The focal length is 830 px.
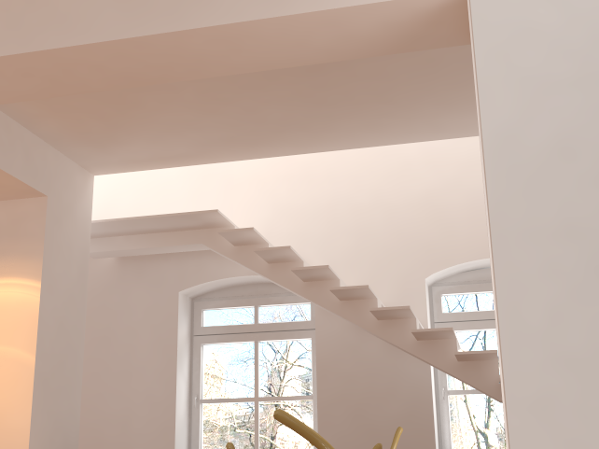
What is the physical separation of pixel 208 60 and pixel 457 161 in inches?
152

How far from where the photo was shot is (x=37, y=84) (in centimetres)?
435

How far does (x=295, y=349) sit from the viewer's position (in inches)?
374

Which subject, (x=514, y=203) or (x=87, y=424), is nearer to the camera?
(x=514, y=203)

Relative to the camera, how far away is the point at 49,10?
13.3ft

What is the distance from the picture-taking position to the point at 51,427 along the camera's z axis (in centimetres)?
594

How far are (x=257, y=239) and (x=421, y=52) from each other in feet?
8.09

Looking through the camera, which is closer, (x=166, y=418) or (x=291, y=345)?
(x=166, y=418)

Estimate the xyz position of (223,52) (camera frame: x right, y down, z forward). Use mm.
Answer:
(-373, -843, 4048)

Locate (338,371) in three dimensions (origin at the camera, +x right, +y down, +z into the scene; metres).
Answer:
(0.34, 1.27, 7.22)

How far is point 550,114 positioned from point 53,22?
364cm

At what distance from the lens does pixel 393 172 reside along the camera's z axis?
758 centimetres

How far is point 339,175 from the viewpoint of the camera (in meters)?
7.70

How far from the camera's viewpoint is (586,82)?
0.79 meters

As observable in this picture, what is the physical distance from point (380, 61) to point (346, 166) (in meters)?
2.72

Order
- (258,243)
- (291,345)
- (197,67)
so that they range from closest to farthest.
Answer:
(197,67) → (258,243) → (291,345)

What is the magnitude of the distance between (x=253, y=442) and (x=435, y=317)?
3.02 m

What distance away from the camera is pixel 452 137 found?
623 cm

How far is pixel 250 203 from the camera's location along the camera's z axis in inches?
308

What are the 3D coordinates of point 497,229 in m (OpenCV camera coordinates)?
(0.18, 0.00, 0.77)

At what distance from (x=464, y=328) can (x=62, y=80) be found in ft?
14.5

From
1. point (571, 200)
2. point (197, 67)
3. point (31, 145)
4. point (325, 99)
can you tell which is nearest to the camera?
point (571, 200)
